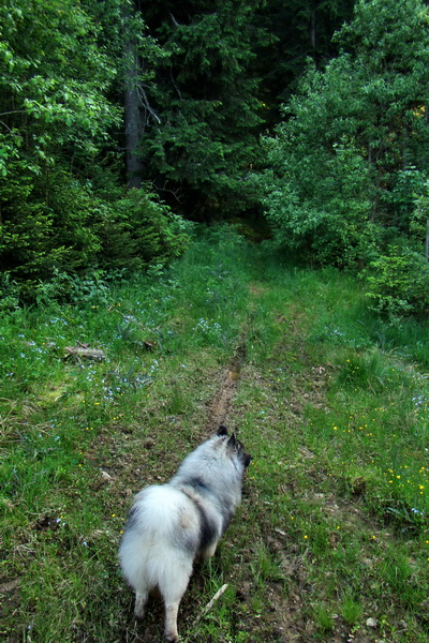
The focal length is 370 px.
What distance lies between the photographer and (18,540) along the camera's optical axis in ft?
8.68

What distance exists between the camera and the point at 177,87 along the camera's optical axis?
1125cm

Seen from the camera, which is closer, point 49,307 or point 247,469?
point 247,469

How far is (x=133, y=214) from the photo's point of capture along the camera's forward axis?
7.82m

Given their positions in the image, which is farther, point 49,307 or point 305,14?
point 305,14

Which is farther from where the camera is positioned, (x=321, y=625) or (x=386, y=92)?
(x=386, y=92)

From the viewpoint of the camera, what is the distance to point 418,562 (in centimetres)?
272

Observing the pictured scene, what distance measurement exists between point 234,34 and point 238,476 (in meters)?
12.5

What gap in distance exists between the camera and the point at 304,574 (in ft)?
8.81

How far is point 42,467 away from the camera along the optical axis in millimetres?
3154

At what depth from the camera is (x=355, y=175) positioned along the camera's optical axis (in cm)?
905

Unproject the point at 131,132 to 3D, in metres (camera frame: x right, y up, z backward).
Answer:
(-2.36, 5.38, -10.59)

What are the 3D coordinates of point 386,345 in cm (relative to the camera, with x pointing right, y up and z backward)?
(268, -38, -580)

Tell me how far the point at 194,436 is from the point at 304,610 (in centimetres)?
187

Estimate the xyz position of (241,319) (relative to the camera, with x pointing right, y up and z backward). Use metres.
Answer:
(0.51, 0.03, -6.91)

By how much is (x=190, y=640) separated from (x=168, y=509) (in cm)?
85

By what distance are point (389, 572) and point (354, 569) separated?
238 millimetres

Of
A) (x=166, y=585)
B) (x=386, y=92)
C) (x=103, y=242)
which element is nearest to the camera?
(x=166, y=585)

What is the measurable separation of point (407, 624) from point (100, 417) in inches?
119

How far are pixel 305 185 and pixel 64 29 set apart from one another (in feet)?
22.0

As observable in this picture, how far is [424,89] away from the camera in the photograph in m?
9.10

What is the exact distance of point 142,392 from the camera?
435 centimetres

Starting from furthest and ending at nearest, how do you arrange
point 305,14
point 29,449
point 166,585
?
point 305,14, point 29,449, point 166,585
